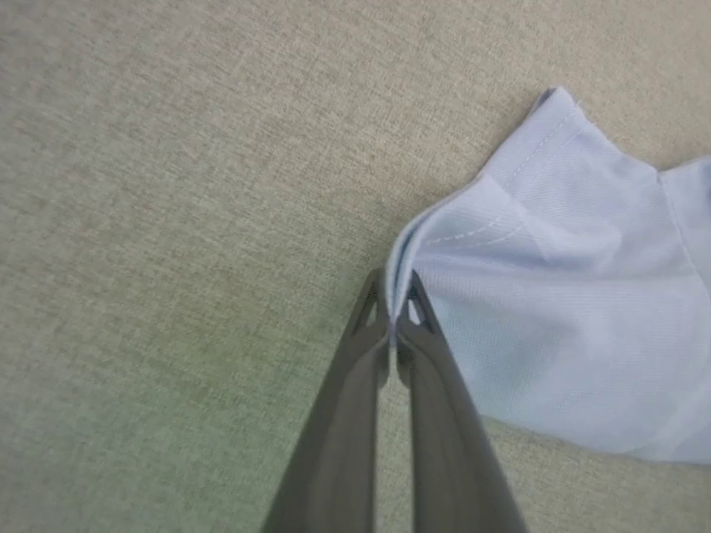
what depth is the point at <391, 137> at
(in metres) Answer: About 0.122 metres from the camera.
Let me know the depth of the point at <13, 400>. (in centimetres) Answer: Looks like 9.5 centimetres.
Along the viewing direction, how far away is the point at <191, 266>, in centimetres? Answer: Approximately 10.5 centimetres.
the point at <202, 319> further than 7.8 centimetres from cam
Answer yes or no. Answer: yes
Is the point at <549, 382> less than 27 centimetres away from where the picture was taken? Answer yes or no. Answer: yes
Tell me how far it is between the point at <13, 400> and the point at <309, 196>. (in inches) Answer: Roughly 3.7 inches.
